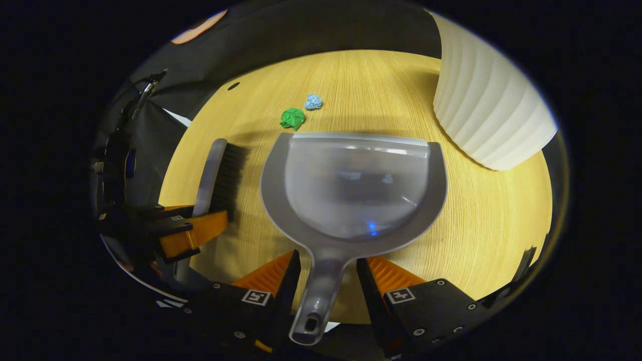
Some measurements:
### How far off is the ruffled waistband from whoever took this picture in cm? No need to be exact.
I can't tell, because I don't see any ruffled waistband.

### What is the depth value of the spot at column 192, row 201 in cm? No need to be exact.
about 26 cm

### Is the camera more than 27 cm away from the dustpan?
no

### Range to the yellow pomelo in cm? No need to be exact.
There isn't a yellow pomelo in this view.

